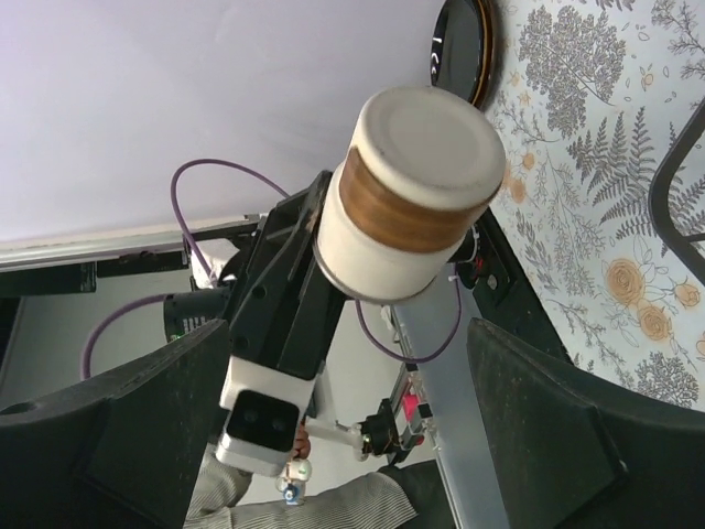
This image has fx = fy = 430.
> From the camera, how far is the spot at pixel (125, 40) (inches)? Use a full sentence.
Measured from the camera, the spot at pixel (125, 40) is 23.4 in away.
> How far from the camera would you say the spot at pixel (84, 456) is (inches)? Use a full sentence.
From the lens, the spot at pixel (84, 456) is about 2.6 in away.
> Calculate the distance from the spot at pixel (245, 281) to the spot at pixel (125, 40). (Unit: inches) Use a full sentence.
The 3D distance between the spot at pixel (245, 281) and the spot at pixel (125, 40) comes to 20.1 in.
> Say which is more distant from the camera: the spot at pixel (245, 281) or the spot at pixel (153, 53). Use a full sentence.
Seen from the camera, of the spot at pixel (245, 281) and the spot at pixel (153, 53) the further one is the spot at pixel (153, 53).
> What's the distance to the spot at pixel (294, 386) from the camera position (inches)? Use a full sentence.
The image puts the spot at pixel (294, 386) at a depth of 10.7 in.
